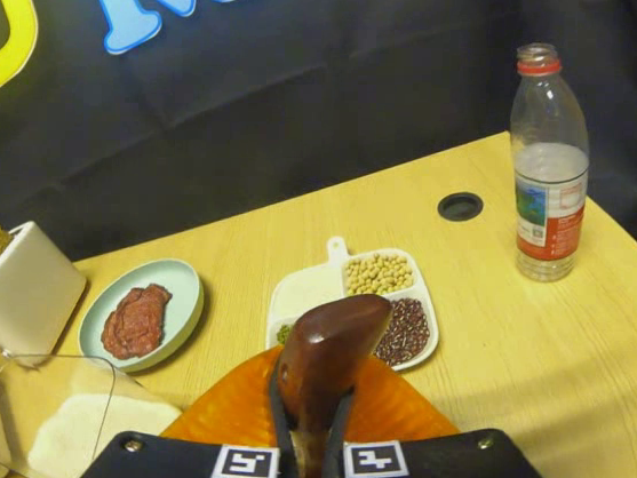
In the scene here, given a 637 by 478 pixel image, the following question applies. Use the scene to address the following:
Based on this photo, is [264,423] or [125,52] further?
[125,52]

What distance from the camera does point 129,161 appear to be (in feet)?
1.963

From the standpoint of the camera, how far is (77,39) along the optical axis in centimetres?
44.3

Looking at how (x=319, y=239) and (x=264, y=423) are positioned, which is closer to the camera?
(x=264, y=423)

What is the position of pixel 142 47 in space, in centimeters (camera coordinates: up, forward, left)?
(34.5, 46.7, 28.9)

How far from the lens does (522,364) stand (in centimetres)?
23.7

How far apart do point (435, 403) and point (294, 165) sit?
466 mm

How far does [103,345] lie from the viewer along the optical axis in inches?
16.04

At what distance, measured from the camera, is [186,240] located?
574mm

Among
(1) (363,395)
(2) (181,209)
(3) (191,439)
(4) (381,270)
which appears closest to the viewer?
(3) (191,439)

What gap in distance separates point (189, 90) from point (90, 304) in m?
0.434

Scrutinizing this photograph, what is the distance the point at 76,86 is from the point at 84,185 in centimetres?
23.4

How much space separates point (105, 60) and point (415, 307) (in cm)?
62.9

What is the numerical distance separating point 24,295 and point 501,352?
24.10 inches

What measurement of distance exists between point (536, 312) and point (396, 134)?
38.9 centimetres

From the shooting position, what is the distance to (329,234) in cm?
45.1

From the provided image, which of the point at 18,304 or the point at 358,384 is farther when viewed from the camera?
the point at 18,304

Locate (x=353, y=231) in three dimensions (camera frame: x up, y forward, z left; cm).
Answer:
(1.0, 44.1, -4.3)

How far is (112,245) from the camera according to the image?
728 millimetres

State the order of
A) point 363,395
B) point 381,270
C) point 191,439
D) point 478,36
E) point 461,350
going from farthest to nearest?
1. point 478,36
2. point 381,270
3. point 461,350
4. point 363,395
5. point 191,439

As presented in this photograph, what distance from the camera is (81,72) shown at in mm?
483

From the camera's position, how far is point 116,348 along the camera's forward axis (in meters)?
0.395

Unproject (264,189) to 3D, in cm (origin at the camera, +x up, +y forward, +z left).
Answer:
(9.7, 62.3, 9.3)
